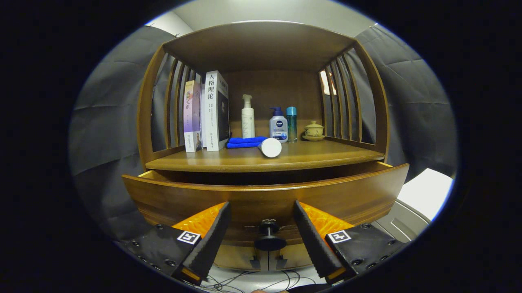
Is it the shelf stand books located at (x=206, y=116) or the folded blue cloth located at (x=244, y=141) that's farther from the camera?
folded blue cloth
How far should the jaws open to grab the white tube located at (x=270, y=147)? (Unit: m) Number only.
0.039
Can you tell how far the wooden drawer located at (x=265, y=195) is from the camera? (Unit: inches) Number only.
5.4
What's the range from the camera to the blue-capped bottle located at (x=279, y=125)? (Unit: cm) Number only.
42.7
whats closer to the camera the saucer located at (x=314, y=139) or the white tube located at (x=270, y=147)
white tube
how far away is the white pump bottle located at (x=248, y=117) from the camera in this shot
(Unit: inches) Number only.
16.6
